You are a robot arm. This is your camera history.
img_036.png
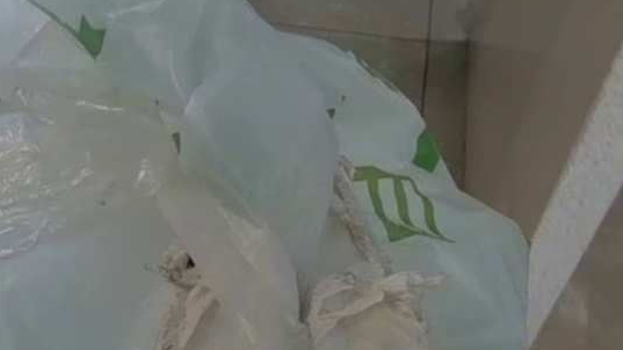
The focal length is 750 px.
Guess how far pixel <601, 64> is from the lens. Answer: 0.503 meters
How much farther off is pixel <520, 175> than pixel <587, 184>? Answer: 0.117 meters
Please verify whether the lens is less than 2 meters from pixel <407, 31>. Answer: yes
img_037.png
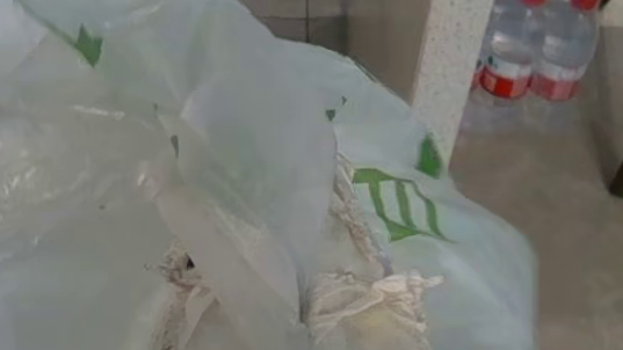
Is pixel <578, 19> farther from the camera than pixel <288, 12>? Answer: no
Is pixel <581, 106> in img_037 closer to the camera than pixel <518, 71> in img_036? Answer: no
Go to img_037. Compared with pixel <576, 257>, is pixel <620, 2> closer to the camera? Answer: no
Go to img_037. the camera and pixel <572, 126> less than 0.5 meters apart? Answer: no
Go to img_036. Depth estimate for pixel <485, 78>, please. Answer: 0.944 meters
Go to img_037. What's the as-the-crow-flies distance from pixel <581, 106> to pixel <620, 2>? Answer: 0.288 meters
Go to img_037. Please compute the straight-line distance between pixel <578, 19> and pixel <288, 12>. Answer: 0.456 meters
